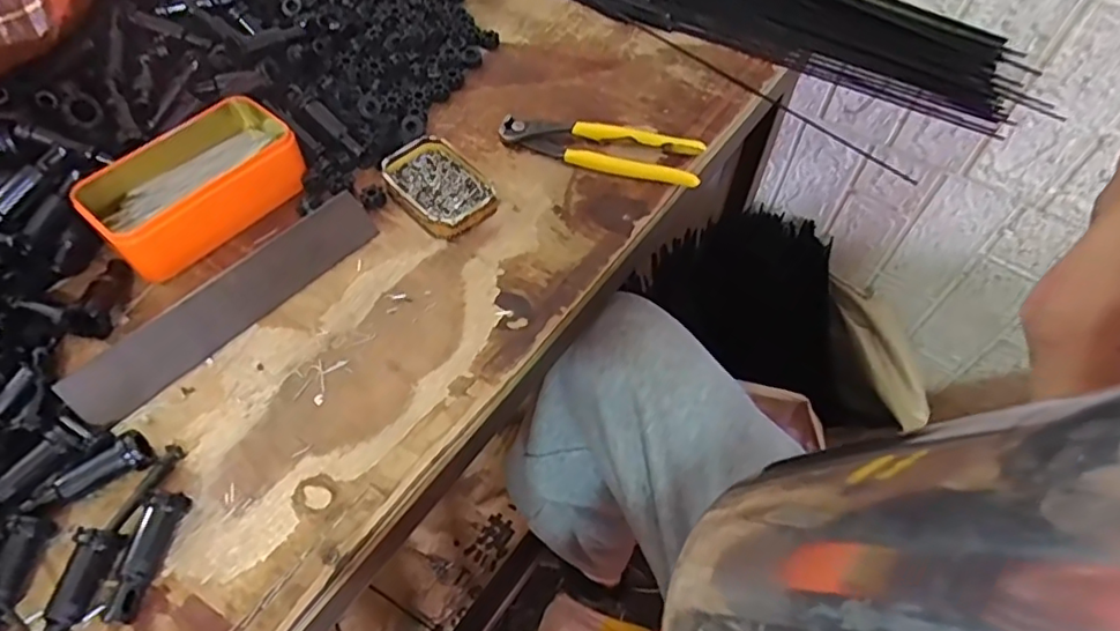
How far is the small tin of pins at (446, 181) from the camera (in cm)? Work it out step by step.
Opposite edges: (399, 148), (475, 226)
Real size across the view ≈ 8.4 cm
Apparent size = √((475 - 399)² + (226 - 148)²) = 109 px
Focal length ≈ 650 px
Distance from the camera = focal length × real size / apparent size = 650 × 8.4 / 109 = 50.1 cm
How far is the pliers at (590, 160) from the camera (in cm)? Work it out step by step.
Opposite edges: (499, 137), (695, 174)
Real size across the view ≈ 16.4 cm
Apparent size = √((695 - 499)² + (174 - 137)²) = 199 px
Distance from the camera = focal length × real size / apparent size = 650 × 16.4 / 199 = 53.6 cm
